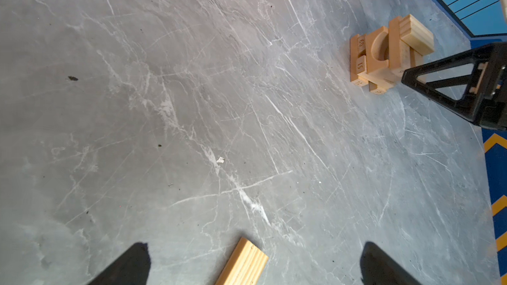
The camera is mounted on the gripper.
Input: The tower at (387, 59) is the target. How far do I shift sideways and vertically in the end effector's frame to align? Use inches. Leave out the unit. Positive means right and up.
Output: [7.2, 1.3]
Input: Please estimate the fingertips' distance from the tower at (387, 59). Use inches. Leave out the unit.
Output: 12.1
